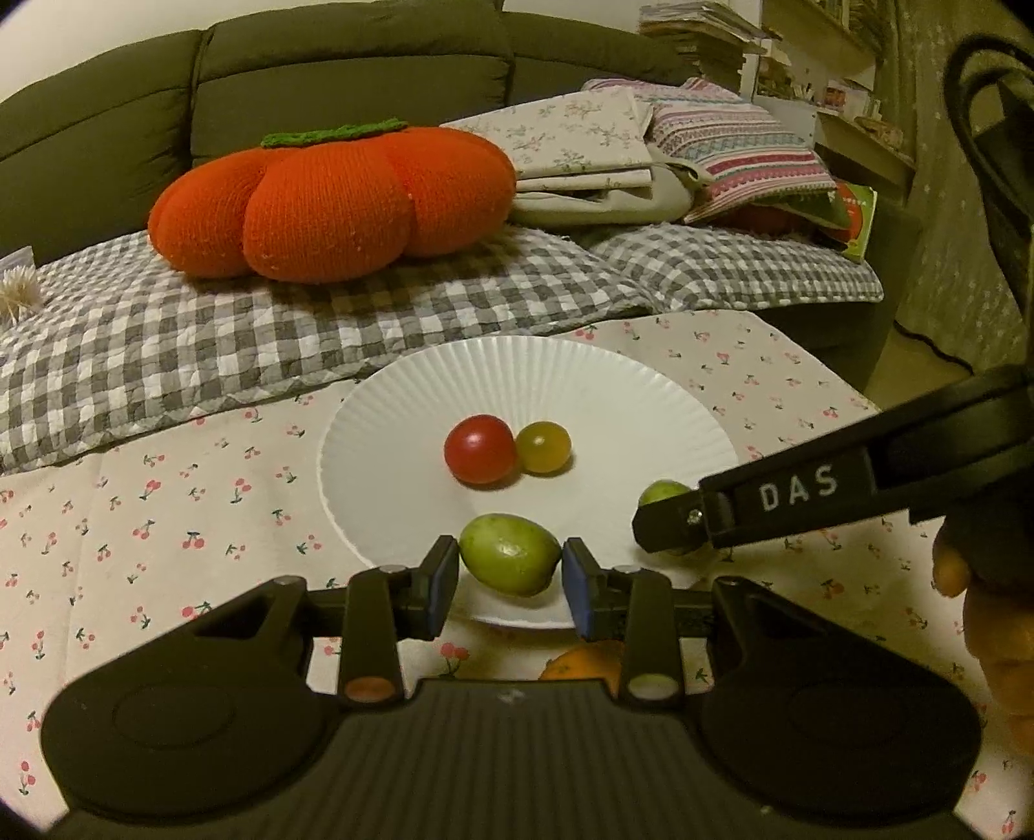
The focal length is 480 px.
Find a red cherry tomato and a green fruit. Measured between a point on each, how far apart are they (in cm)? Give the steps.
Red cherry tomato: pixel (480, 448), depth ≈ 24.7 cm
Green fruit: pixel (509, 554), depth ≈ 14.7 cm
Offset across the image ≈ 3.4 cm
Depth offset = 24.7 - 14.7 = 10.0 cm
Total distance = √(offset across the image² + depth offset²) = √(3.4² + 10.0²) = 10.6 cm
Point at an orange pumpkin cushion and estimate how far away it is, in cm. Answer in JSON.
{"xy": [330, 201], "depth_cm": 29.1}
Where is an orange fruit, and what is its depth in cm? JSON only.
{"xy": [582, 666], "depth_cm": 15.4}
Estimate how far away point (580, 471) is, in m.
0.27
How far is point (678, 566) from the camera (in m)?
0.19
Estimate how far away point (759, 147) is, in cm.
55.1
